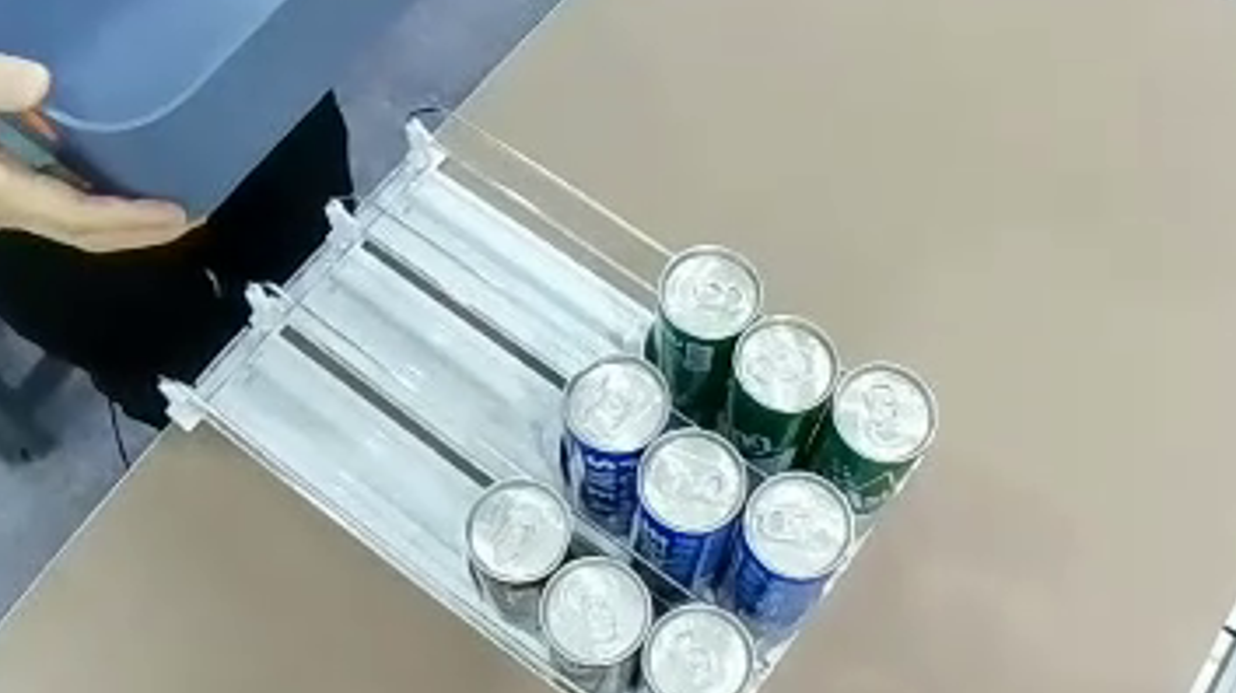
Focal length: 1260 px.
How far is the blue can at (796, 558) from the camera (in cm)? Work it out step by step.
Physical size ≈ 4.7 cm
Edges: (739, 529), (830, 575)
Size in the image = √((830 - 739)² + (575 - 529)²) = 102 px
Distance = focal length × physical size / size in the image = 1260 × 4.7 / 102 = 58.1 cm
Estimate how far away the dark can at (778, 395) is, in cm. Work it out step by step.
Physical size ≈ 4.5 cm
Edges: (734, 373), (819, 415)
Size in the image = √((819 - 734)² + (415 - 373)²) = 95 px
Distance = focal length × physical size / size in the image = 1260 × 4.5 / 95 = 59.7 cm
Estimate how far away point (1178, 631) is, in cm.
69.0
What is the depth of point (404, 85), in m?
1.954
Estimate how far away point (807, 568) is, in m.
0.564
